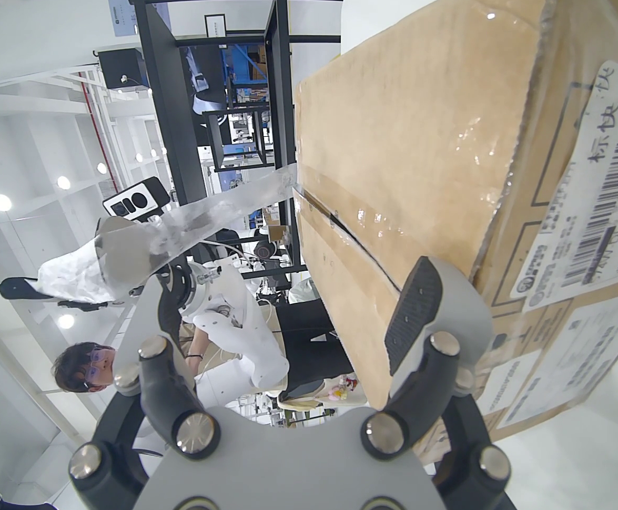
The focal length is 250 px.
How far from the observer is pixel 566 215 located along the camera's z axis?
0.277 ft

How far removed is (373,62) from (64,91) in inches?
245.73

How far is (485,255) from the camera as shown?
0.09 m

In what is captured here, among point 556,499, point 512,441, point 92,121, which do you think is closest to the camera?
point 556,499

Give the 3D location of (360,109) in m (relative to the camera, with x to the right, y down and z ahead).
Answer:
(0.031, -0.087, 0.150)

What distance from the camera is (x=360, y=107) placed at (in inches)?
5.88

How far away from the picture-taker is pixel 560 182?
0.08 meters

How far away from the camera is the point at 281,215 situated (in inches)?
43.16

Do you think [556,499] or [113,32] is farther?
[113,32]

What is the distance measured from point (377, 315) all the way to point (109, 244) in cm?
20.0

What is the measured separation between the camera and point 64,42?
287.4cm

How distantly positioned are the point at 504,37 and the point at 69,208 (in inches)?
212.30

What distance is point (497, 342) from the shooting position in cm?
11.0

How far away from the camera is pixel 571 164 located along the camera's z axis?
7.5cm

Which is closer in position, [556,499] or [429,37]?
[429,37]

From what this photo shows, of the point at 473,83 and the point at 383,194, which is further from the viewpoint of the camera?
the point at 383,194

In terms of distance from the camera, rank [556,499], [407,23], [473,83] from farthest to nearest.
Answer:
[556,499], [407,23], [473,83]

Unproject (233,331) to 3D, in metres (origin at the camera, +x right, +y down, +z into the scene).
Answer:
(-0.121, 0.126, 0.406)

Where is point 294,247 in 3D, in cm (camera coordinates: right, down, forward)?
(-5.2, -1.6, 87.1)

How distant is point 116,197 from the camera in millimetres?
285

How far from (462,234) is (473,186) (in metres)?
0.02

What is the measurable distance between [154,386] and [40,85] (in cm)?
582.2

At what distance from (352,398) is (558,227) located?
4.637ft
